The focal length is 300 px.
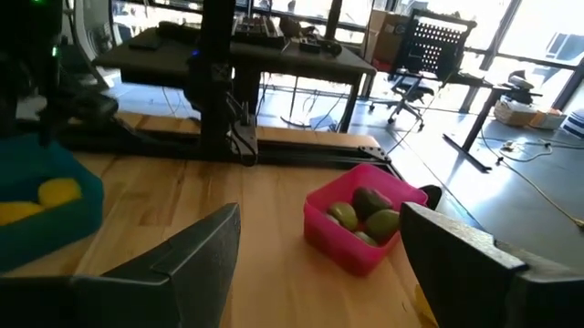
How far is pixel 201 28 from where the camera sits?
1.571ft

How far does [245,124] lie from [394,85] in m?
3.14

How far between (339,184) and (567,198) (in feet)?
10.43

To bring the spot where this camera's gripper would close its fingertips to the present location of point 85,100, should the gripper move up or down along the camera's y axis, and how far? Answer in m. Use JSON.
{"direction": "up", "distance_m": 0.094}

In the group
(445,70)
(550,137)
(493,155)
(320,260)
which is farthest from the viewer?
(550,137)

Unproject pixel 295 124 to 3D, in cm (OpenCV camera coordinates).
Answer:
(-2.3, -40.4, 295.8)

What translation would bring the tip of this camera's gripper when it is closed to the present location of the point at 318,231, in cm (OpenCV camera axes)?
(1.8, 7.4, 30.3)

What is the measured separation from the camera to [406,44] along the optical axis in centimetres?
209.3

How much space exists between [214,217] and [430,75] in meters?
2.47

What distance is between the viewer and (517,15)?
3.75 meters

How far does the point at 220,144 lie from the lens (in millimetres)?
567

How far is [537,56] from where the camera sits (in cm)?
409.6

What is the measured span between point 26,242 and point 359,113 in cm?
352.9

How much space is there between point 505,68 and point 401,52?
9.834ft

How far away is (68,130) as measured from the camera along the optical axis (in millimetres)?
543

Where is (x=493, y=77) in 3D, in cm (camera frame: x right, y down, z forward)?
(175.3, -78.2, 263.6)

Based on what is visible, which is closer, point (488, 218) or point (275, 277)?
point (275, 277)

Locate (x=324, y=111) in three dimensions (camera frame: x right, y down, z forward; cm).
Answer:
(30.3, -60.3, 335.7)

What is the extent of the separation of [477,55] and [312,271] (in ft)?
15.11

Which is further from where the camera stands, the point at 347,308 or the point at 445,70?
the point at 445,70

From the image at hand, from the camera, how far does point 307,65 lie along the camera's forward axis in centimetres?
87.2

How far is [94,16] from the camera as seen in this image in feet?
5.69

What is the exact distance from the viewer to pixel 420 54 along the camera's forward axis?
214.1 centimetres

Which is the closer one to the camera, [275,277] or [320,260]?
[275,277]

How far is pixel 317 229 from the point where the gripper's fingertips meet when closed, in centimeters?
31.0

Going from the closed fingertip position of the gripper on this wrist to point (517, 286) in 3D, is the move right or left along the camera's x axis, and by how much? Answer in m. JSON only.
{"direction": "right", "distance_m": 0.032}

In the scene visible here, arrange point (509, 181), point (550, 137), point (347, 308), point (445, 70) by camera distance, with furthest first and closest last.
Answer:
point (550, 137)
point (509, 181)
point (445, 70)
point (347, 308)
